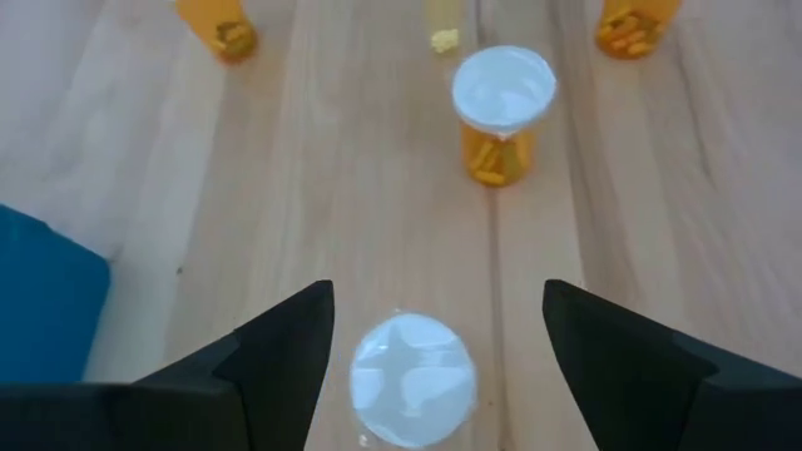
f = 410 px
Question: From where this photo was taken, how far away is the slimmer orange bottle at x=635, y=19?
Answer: about 23 cm

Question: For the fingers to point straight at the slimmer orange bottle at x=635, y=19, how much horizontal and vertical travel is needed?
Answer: 12 cm to the right; 9 cm up

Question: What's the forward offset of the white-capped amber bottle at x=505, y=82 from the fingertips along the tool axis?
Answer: about 10 cm

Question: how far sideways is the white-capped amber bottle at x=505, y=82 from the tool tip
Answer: 3 cm to the right

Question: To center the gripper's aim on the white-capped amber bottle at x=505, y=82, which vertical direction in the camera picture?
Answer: up

